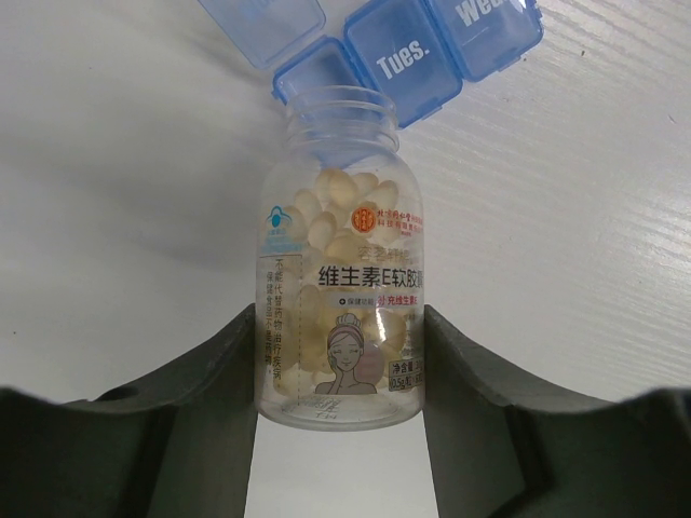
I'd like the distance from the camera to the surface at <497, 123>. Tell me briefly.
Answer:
Looks like 0.165 m.
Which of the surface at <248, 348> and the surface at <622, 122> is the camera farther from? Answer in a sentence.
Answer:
My answer is the surface at <622, 122>.
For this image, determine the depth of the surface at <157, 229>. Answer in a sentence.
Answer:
It's about 0.184 m away.
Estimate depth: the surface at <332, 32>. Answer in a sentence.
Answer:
It's 0.153 m away.
